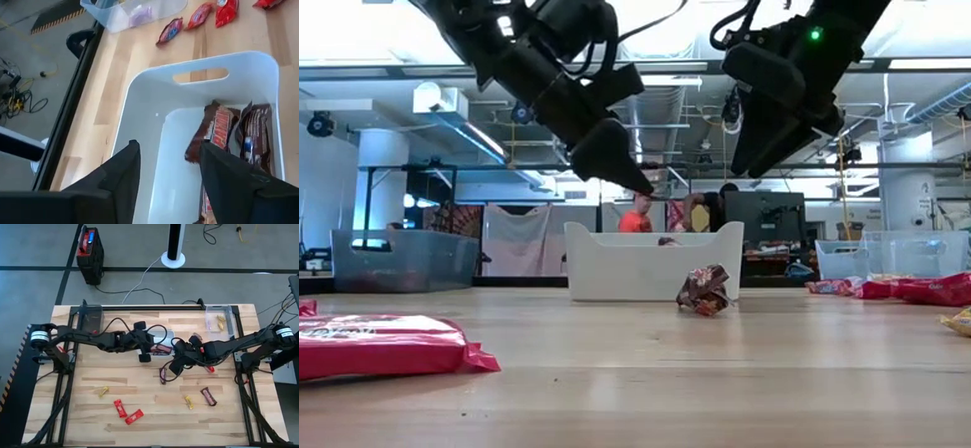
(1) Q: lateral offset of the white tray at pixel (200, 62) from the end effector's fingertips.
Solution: 3.4 cm to the right
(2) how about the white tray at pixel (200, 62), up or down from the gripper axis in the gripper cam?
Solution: up
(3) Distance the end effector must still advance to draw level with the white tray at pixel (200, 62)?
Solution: approx. 9.6 cm
